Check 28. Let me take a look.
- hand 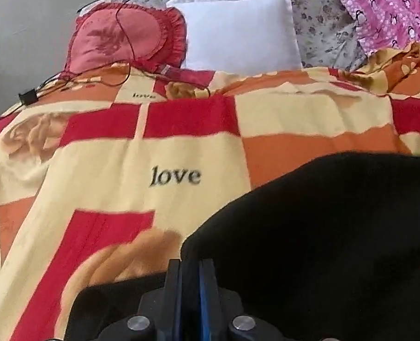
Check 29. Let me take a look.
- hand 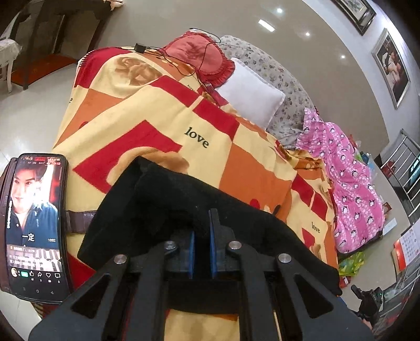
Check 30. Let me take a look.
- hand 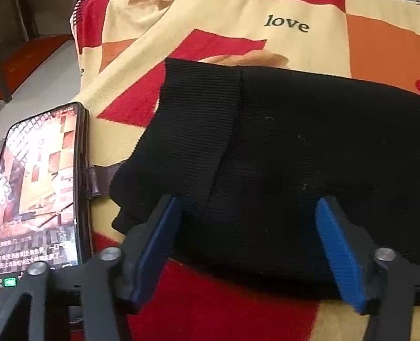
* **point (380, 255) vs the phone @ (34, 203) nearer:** point (380, 255)
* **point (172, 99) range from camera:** 15.8 centimeters
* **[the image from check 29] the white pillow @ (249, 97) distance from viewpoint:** 79.0 centimeters
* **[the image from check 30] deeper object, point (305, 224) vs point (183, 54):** point (183, 54)
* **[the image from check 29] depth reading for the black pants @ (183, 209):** 12.2 centimeters
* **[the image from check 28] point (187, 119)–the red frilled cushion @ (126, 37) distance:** 62.0 centimeters
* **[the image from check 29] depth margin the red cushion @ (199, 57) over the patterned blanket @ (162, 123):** 43.7 centimeters
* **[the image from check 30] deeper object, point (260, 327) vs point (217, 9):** point (217, 9)
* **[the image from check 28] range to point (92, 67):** 78.8 centimeters
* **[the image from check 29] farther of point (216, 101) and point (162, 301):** point (216, 101)
